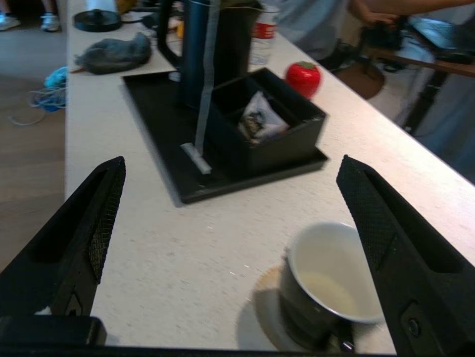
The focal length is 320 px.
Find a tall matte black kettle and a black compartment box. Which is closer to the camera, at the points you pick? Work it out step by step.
Tall matte black kettle: at (239, 16), depth ≈ 49.9 cm
Black compartment box: at (287, 149), depth ≈ 45.4 cm
Depths: 45.4 < 49.9
Answer: black compartment box
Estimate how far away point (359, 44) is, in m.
1.26
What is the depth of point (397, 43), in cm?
114.3
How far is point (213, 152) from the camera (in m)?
0.51
